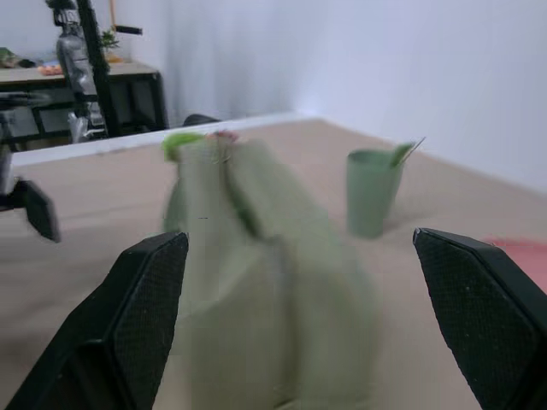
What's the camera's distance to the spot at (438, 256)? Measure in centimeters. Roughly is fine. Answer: That's 9 centimeters.
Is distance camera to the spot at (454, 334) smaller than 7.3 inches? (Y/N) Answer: Y
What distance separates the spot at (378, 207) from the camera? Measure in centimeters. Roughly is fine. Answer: I'd estimate 42 centimeters.
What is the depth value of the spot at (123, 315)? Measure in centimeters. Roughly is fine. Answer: Roughly 6 centimeters.
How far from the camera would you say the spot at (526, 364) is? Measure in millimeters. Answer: About 61 millimeters from the camera.
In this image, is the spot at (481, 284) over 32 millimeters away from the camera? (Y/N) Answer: Y
